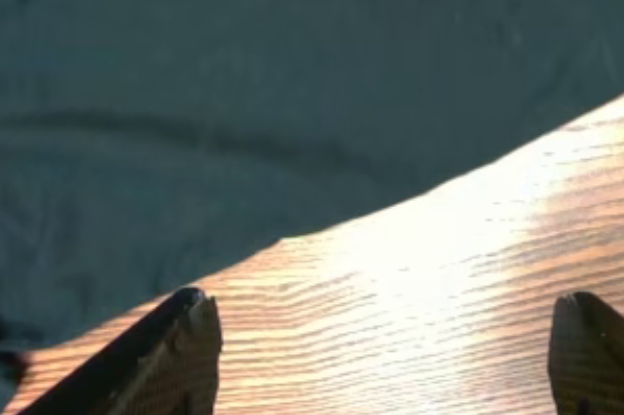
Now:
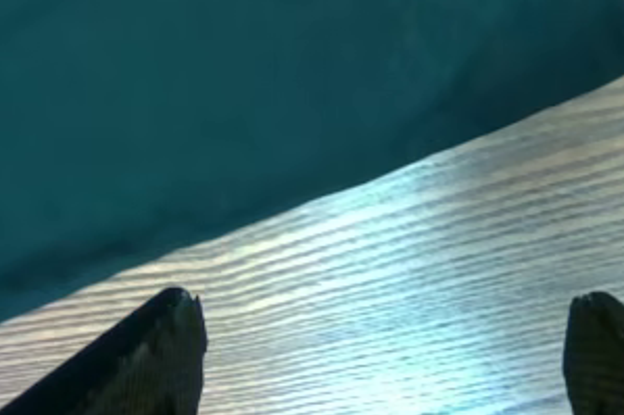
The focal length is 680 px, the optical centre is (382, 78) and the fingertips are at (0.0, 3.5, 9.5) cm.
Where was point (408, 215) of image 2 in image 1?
[462, 298]
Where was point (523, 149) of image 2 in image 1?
[561, 244]
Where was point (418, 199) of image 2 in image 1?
[471, 284]
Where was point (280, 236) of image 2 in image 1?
[353, 311]
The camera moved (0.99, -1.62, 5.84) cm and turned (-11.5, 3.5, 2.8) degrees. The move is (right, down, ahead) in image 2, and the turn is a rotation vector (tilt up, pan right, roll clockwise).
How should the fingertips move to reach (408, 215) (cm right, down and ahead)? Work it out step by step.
Match in image 1: (462, 298)
Lens distortion: small
With the camera's turn undone = (462, 298) rotated by (11.5, -3.5, -2.8) degrees = (424, 151)
Disparity in y = 151 - 215 = -64 px
Pixels from centre = 151 - 78 = 73 px
Depth = (focal length * move down - pixels from centre * move ahead) / disparity = (680 * (-1.62) - 73 * 5.84) / (-64) = (-1101.6 - 426.32) / (-64) = -1527.92 / (-64) = 23.9 cm
Right of the camera = (x - centre x) * depth / focal length = (408 - 382) * 23.9 / 680 = 0.9 cm
Down from the camera = (y - centre y) * depth / focal length = (215 - 78) * 23.9 / 680 = 4.8 cm
From the fingertips = (right, down, depth) - fingertips = (0.9, 4.8, 23.9) - (0.0, 3.5, 9.5) = (0.9, 1.3, 14.4) cm
If I closed now, would that point be between the fingertips? no
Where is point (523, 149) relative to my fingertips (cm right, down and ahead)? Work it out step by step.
Match in image 1: (561, 244)
Lens distortion: small
With the camera's turn undone = (561, 244) rotated by (11.5, -3.5, -2.8) degrees = (517, 96)
Disparity in y = 96 - 149 = -53 px
Pixels from centre = 96 - 78 = 18 px
Depth = (focal length * move down - pixels from centre * move ahead) / disparity = (680 * (-1.62) - 18 * 5.84) / (-53) = (-1101.6 - 105.12) / (-53) = -1206.72 / (-53) = 22.8 cm
Right of the camera = (x - centre x) * depth / focal length = (523 - 382) * 22.8 / 680 = 4.7 cm
Down from the camera = (y - centre y) * depth / focal length = (149 - 78) * 22.8 / 680 = 2.4 cm
From the fingertips = (right, down, depth) - fingertips = (4.7, 2.4, 22.8) - (0.0, 3.5, 9.5) = (4.7, -1.1, 13.3) cm
If I closed now, would that point be between the fingertips? no
